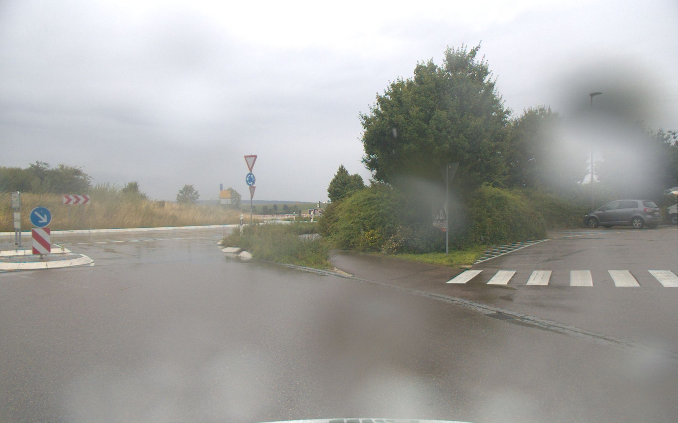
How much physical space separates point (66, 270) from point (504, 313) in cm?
1293

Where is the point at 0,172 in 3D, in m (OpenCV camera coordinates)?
(-28.58, -2.79, 47.42)

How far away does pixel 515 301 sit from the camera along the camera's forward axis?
9.43 meters

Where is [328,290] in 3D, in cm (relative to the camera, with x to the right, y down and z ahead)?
(-31, 154, 1113)

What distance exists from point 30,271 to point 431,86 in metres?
13.2

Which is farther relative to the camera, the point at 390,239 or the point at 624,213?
the point at 624,213

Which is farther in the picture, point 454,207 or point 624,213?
point 624,213

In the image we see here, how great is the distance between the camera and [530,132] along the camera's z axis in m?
36.0

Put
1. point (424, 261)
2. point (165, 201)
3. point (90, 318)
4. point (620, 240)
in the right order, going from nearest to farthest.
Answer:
point (90, 318), point (424, 261), point (620, 240), point (165, 201)

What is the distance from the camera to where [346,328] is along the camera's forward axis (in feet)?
24.7

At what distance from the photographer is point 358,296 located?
10.4 m

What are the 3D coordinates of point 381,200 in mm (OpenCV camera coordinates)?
(1450, -281, 22305)

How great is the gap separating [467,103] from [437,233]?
412cm

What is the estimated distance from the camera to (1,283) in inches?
655

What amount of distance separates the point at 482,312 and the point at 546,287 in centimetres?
254

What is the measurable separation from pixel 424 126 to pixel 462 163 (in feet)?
5.72

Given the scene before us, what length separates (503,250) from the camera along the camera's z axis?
21.3 meters

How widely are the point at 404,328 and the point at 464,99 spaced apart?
11.7 meters

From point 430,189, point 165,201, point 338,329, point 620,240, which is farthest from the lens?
point 165,201

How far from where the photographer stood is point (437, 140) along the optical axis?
16873mm

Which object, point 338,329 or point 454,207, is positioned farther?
point 454,207

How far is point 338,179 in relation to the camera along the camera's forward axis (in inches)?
2977

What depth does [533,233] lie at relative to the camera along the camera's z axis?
22.4 metres
